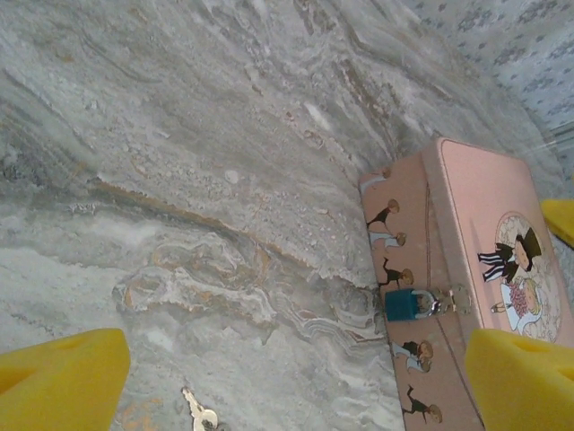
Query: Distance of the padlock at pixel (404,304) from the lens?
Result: 28.1 centimeters
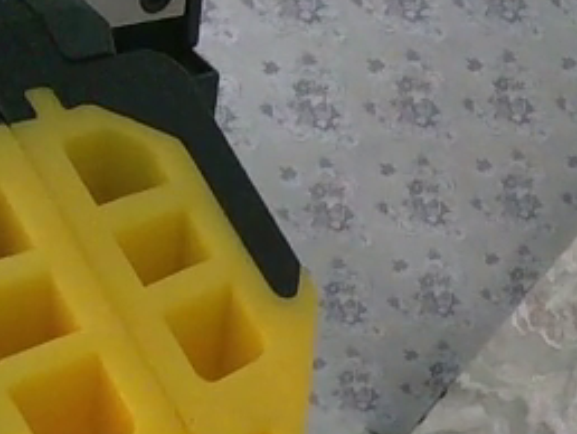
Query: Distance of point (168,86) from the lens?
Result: 12.3 centimeters
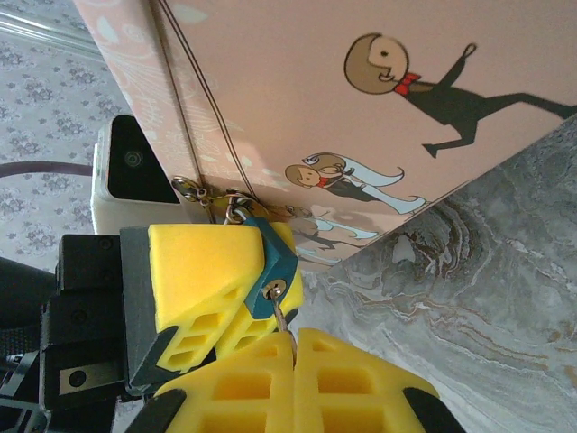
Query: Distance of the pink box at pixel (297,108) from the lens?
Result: 7.2 centimeters
